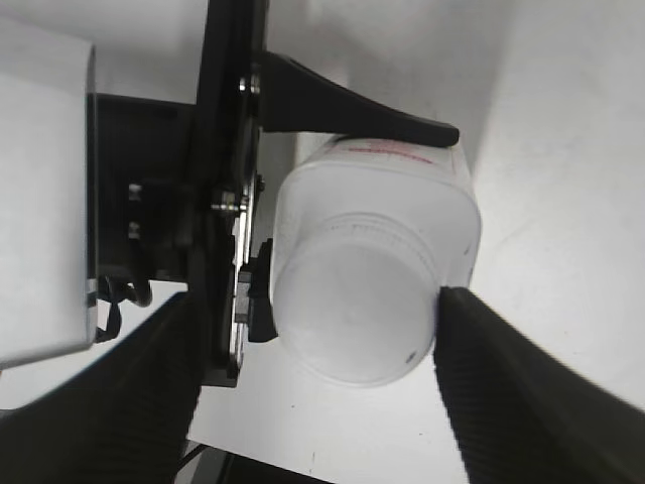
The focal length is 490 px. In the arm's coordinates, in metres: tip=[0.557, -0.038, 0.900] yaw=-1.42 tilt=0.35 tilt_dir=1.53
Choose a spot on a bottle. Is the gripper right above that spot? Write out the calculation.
Bottle: pixel (403, 176)
Going straight down, the gripper lands at: (320, 327)
Error right in the picture ≈ 0.013 m
Error up in the picture ≈ 0.030 m
Picture right, in the arm's axes = (cos(yaw), sin(yaw)) = (cos(-1.42), sin(-1.42)) = (0.150, -0.989)
Picture up, in the arm's axes = (-sin(yaw), cos(yaw)) = (0.989, 0.150)
Move = error right · picture right + error up · picture up = 0.013 · (0.150, -0.989) + 0.030 · (0.989, 0.150) = (0.032, -0.008) m
New position = tip + move = (0.557, -0.038) + (0.032, -0.008) = (0.589, -0.046) m
Distance to move = √(0.032² + (-0.008)²) = 0.033 m
Lined up (within 0.02 m)? 0.033 ≥ 0.02, so no
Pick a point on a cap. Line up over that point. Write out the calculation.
Cap: pixel (353, 304)
Going straight down, the gripper lands at: (320, 327)
Error right in the picture ≈ 0.008 m
Error up in the picture ≈ 0.007 m
Picture right, in the arm's axes = (cos(yaw), sin(yaw)) = (cos(-1.42), sin(-1.42)) = (0.150, -0.989)
Picture up, in the arm's axes = (-sin(yaw), cos(yaw)) = (0.989, 0.150)
Move = error right · picture right + error up · picture up = 0.008 · (0.150, -0.989) + 0.007 · (0.989, 0.150) = (0.008, -0.007) m
New position = tip + move = (0.557, -0.038) + (0.008, -0.007) = (0.565, -0.045) m
Distance to move = √(0.008² + (-0.007)²) = 0.011 m
Lined up before the move (within 0.02 m)? 0.011 < 0.02, so yes
